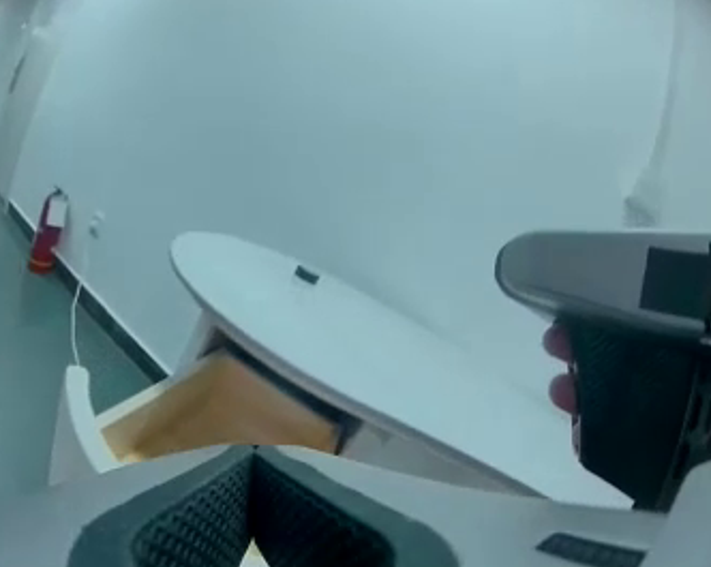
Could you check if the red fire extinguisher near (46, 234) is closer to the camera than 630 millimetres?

no

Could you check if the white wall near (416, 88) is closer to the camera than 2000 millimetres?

yes

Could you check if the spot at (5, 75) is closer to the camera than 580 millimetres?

no

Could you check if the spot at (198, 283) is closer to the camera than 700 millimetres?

yes

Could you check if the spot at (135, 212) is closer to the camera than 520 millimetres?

no

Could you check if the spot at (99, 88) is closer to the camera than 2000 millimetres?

yes

